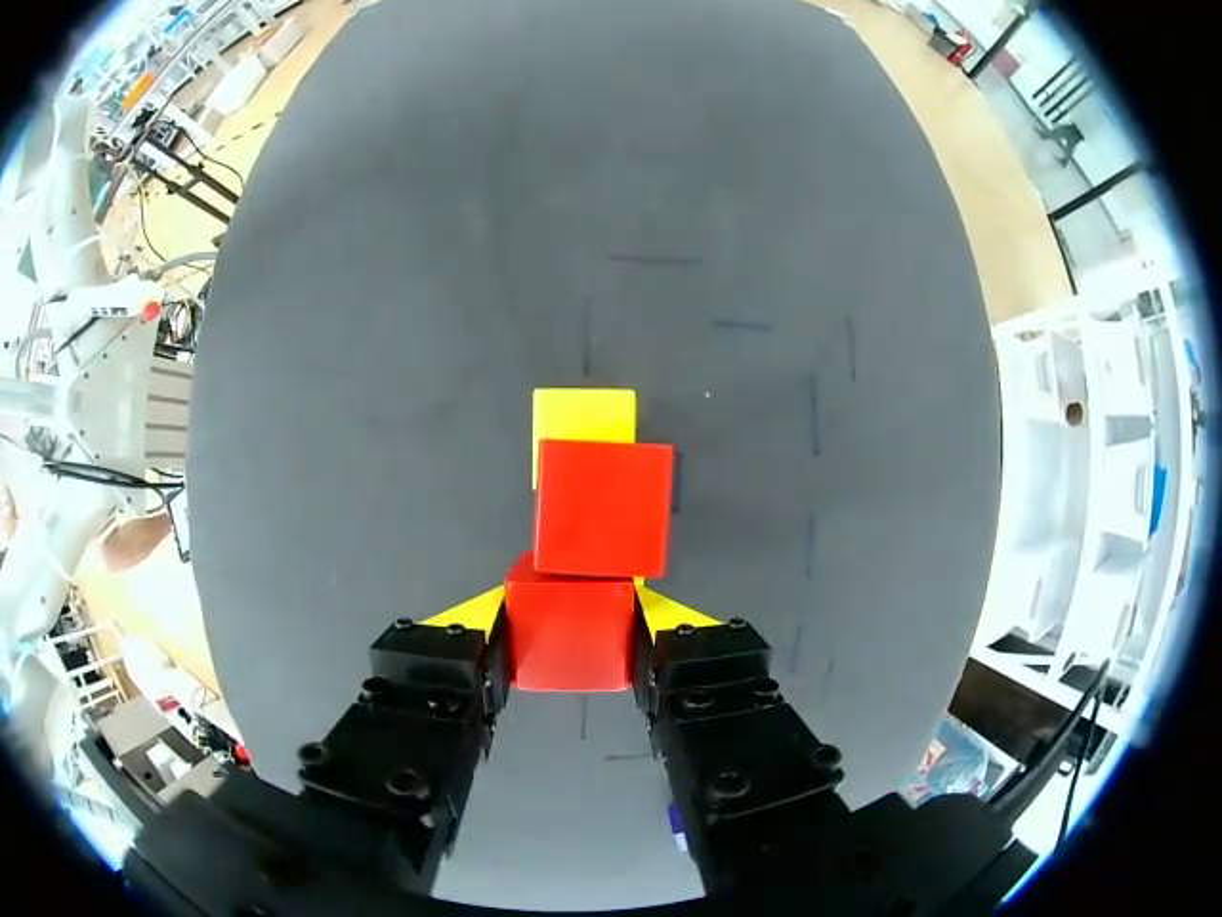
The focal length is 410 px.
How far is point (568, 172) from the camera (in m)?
0.208
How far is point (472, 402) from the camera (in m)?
0.206
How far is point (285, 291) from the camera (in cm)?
21.2
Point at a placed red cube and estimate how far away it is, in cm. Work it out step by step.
Position in the image: (606, 507)
Edges: (537, 505), (671, 513)
Apparent size = √((671 − 537)² + (513 − 505)²) = 134 px
Real size ≈ 2.8 cm
Depth = focal length × real size / apparent size = 410 × 2.8 / 134 = 8.6 cm
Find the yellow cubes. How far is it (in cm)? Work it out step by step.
Position in the image: (583, 411)
Edges: (533, 438), (634, 438)
Apparent size = 634 − 533 = 101 px
Real size ≈ 2.9 cm
Depth = focal length × real size / apparent size = 410 × 2.9 / 101 = 11.8 cm
